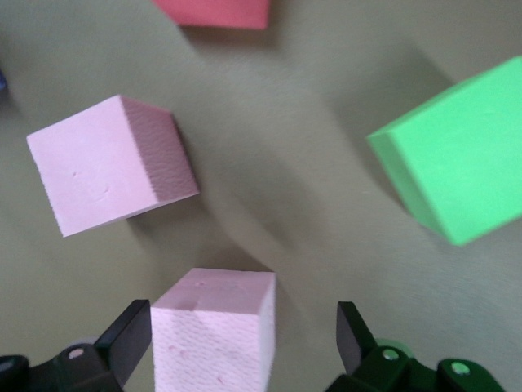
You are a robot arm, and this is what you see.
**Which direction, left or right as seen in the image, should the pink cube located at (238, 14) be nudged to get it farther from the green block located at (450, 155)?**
Left

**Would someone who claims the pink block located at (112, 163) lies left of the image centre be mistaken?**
No

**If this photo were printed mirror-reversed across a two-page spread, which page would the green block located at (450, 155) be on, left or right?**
Left

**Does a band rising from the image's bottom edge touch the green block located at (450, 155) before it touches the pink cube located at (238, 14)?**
Yes

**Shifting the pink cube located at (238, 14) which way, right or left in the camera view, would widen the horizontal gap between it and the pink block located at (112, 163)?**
Right

